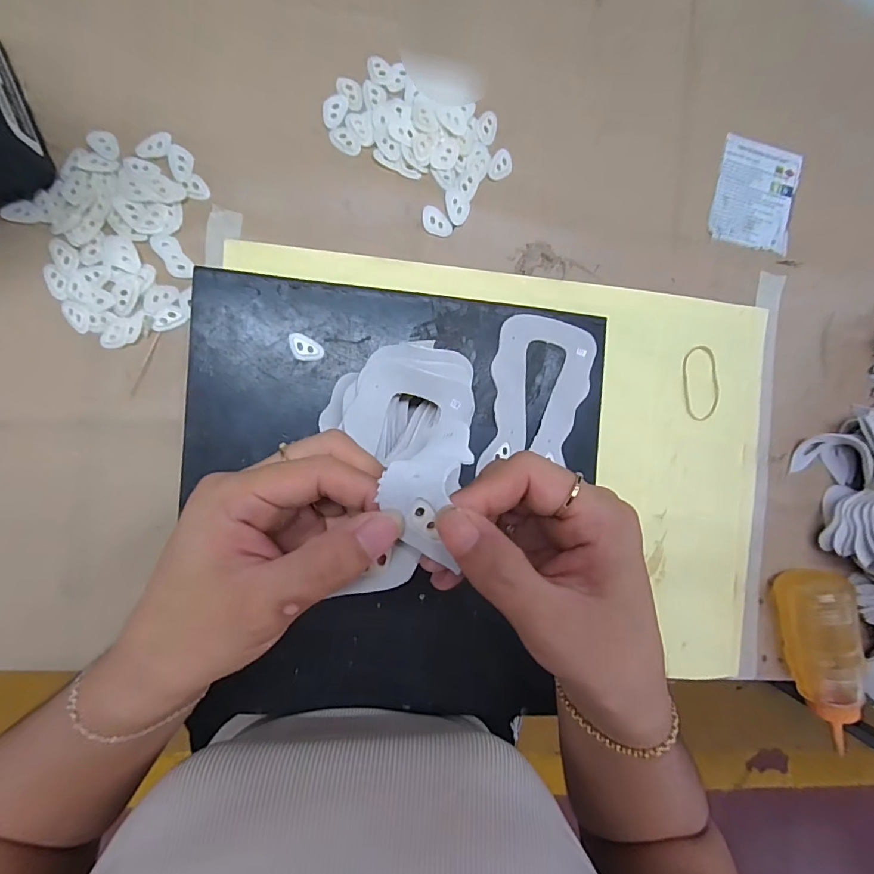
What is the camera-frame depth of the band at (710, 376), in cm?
38.6
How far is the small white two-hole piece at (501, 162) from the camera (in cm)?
36.4
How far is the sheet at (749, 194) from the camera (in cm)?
39.4
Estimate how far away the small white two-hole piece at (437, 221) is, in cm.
35.5
